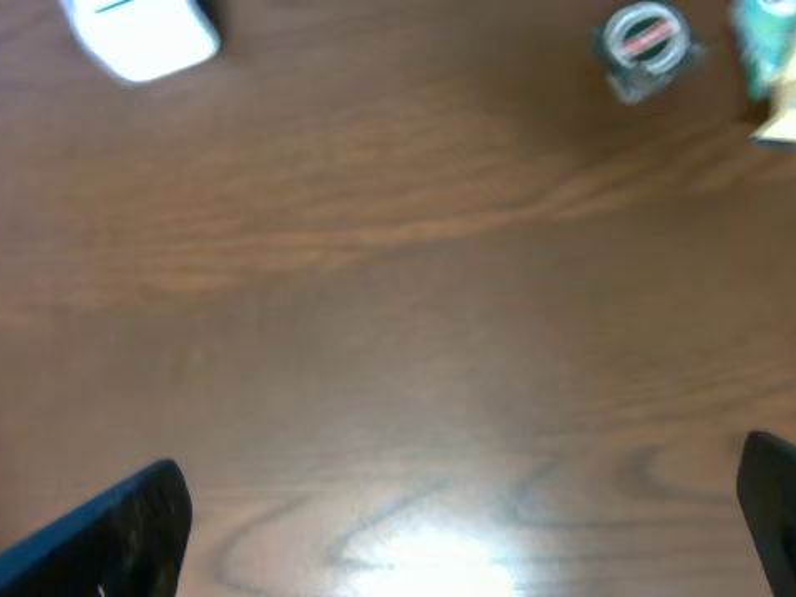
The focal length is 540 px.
Seen from the gripper's frame, the fingertips reach the green packet by moving 0.227 meters right, 0.084 meters up and 0.366 meters forward.
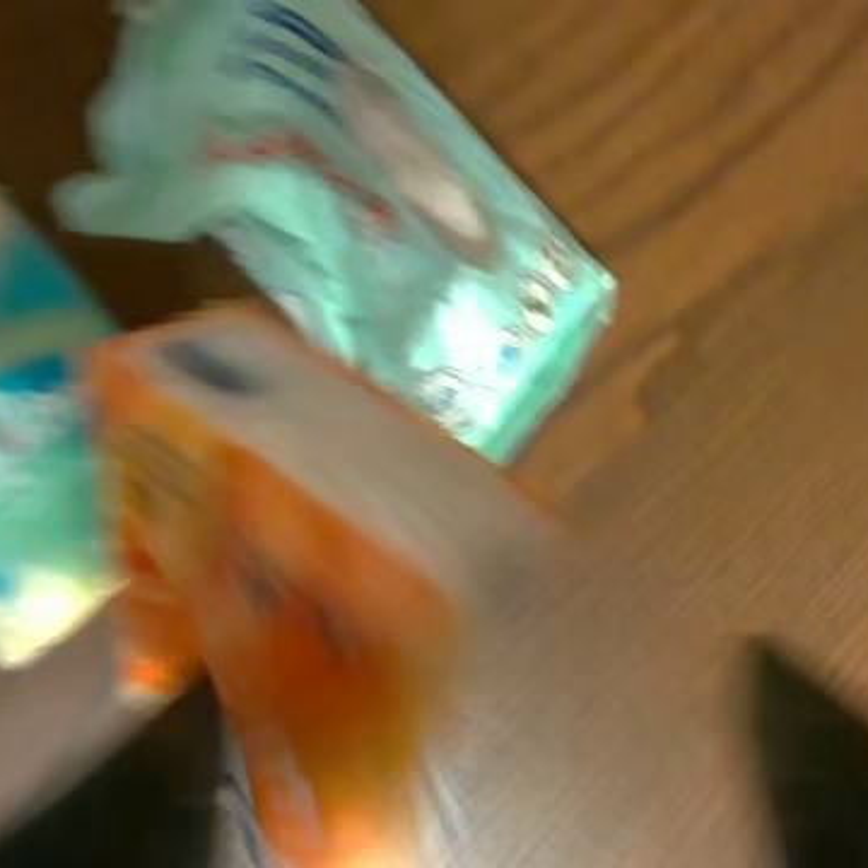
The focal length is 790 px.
Seen from the gripper's frame, the fingertips reach the teal packet seen at column 280, row 143 by moving 0.035 meters left, 0.060 meters up and 0.079 meters forward.
